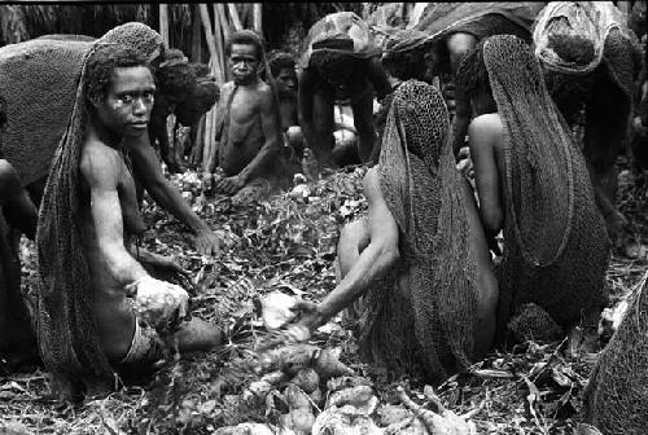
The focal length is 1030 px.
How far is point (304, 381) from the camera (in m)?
3.486
